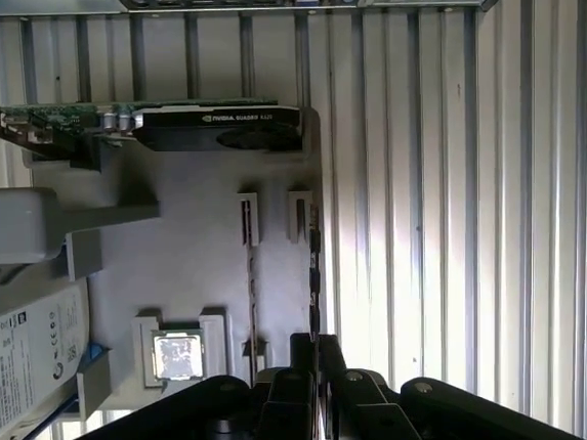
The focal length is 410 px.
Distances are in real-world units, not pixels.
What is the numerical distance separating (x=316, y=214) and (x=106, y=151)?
0.506 ft

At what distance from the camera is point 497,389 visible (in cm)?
30.7

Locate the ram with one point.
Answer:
(313, 268)

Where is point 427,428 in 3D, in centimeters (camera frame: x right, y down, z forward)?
(3.3, 5.1, 9.9)

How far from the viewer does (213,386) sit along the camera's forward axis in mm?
106

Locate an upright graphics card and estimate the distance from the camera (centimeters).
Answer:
[205, 127], 21.2 centimeters

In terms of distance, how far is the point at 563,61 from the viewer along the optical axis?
0.941ft

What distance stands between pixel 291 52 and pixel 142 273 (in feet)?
0.621

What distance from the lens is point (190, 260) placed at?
0.289 m

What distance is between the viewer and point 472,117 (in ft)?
0.947

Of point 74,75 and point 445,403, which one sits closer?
point 445,403

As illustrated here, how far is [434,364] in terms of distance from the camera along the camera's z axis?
304 mm

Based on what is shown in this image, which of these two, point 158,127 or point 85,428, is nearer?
point 158,127

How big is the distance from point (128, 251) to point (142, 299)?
3.6 cm

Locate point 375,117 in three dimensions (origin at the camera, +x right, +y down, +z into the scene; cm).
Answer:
(5.8, -7.3, 28.7)

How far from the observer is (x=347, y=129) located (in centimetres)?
28.7

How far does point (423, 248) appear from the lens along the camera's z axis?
0.295 metres

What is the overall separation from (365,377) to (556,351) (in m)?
0.265

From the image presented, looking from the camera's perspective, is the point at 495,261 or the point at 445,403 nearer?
the point at 445,403
